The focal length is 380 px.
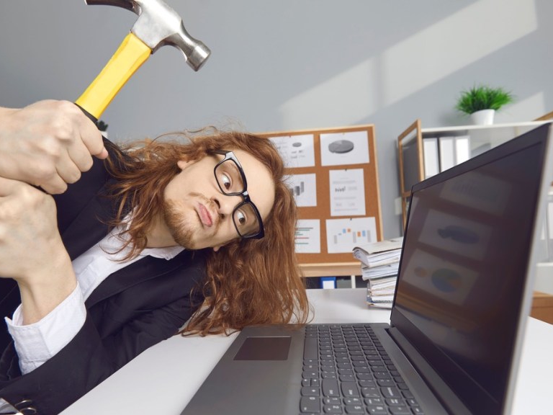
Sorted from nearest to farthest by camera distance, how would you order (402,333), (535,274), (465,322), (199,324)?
(535,274), (465,322), (402,333), (199,324)

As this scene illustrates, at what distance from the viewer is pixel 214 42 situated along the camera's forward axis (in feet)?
8.61

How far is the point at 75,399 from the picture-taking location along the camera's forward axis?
64 cm

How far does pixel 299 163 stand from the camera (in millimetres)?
2510

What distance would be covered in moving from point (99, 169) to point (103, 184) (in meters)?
0.05

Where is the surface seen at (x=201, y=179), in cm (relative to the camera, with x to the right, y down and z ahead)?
(-22, -8, 112)

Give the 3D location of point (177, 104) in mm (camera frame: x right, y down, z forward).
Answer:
(-702, -724, 2648)

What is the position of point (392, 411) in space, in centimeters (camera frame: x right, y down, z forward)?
(13, 23, 45)

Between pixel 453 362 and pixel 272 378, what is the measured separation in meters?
0.24

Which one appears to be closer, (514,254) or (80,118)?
(514,254)

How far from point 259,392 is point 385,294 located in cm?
66

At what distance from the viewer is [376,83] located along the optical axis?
2570 millimetres

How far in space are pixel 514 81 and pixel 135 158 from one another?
2.39 meters

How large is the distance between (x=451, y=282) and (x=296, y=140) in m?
2.03

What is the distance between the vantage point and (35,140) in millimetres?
471

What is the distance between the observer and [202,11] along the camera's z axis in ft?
8.62

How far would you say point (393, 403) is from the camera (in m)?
0.47

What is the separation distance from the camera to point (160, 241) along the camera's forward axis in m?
1.10

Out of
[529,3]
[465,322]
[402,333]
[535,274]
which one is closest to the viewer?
[535,274]

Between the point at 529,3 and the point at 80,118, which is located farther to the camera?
the point at 529,3

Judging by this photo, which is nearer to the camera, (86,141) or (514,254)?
(514,254)

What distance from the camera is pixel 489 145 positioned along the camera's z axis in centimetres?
243

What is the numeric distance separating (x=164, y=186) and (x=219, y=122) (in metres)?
1.57
